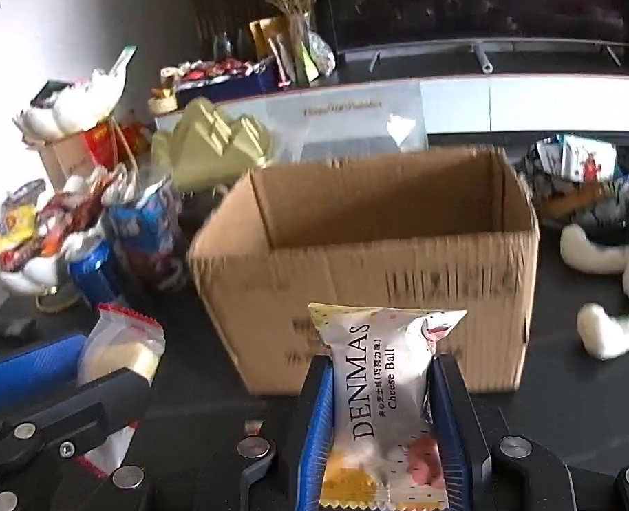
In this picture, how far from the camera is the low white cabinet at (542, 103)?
1196 mm
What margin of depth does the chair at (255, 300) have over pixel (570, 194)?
Not visible
